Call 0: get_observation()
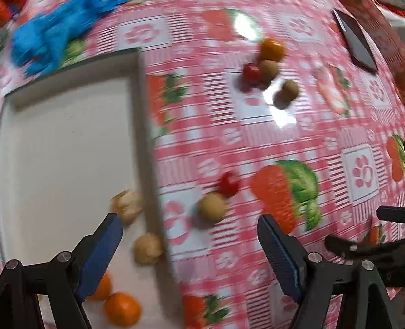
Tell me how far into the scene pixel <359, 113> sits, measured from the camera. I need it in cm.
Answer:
22.8 cm.
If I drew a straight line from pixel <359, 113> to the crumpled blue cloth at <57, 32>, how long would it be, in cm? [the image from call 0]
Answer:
45.6 cm.
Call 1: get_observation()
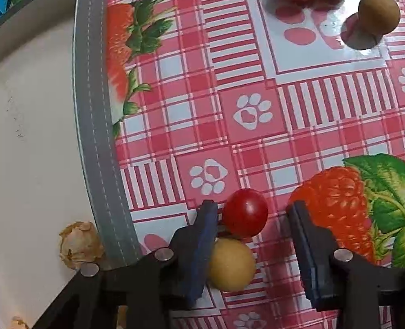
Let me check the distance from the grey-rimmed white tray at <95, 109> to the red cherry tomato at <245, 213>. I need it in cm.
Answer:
9.0 cm.
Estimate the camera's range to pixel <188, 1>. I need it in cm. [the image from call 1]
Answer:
12.5 cm.
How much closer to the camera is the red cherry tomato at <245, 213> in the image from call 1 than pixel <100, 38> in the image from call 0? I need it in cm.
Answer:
11.0 cm.
